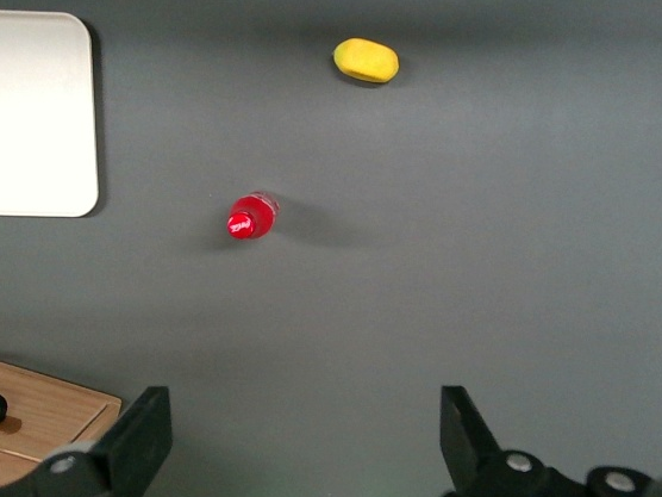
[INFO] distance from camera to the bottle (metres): 0.490
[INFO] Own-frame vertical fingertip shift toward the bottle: up
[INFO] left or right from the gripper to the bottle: left
